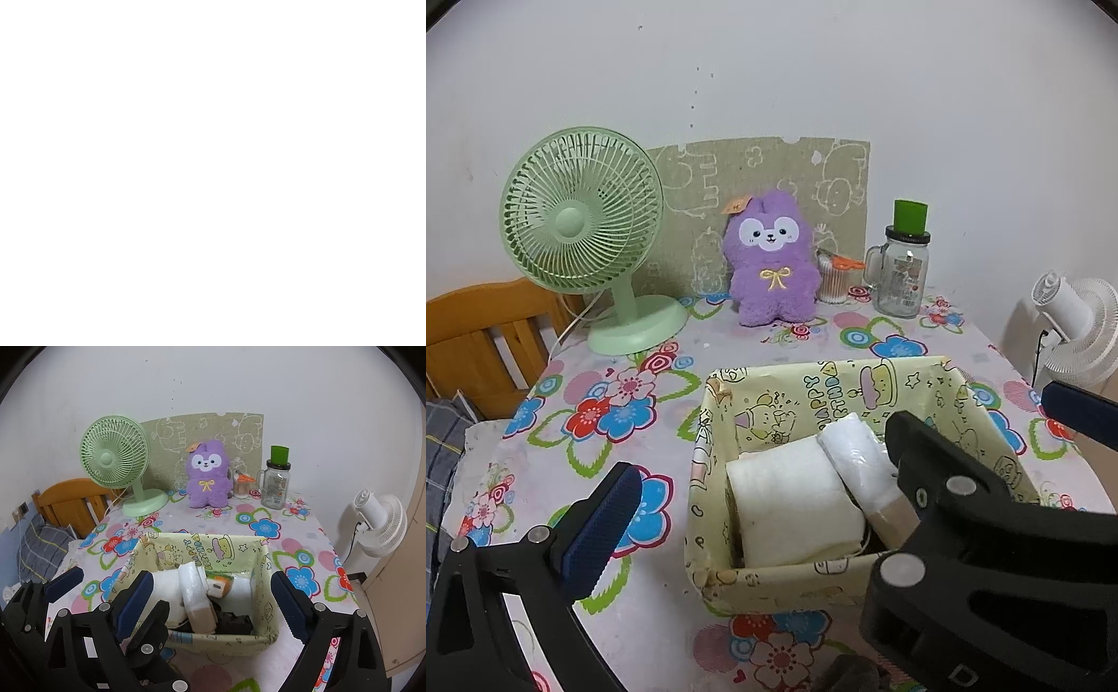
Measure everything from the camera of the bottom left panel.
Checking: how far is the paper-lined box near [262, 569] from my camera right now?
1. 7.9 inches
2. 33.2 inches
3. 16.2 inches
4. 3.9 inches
1.
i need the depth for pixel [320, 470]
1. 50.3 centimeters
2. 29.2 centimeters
1.
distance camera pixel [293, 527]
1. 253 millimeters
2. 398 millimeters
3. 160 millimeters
2.
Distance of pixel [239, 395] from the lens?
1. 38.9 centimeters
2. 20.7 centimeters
1.
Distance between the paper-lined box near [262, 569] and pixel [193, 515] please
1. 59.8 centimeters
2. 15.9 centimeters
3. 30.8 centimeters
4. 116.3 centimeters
3.
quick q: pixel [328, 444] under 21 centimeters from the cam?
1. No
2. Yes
1.
